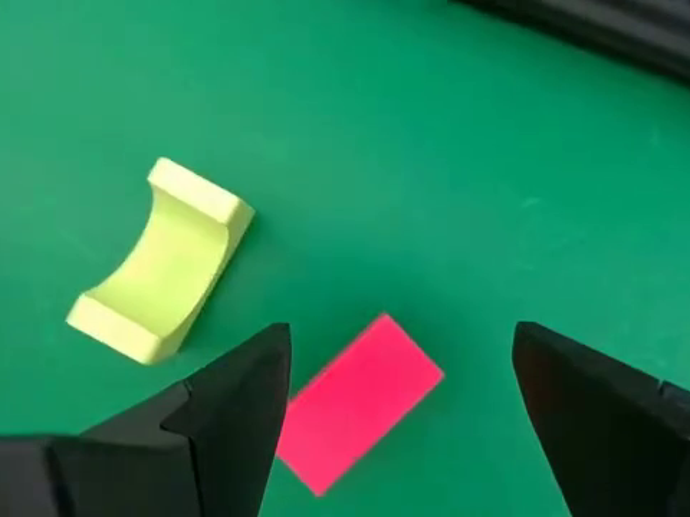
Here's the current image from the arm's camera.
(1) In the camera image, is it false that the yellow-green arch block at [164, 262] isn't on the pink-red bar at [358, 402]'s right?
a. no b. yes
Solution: a. no
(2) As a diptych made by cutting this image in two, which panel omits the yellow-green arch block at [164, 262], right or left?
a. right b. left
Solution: a. right
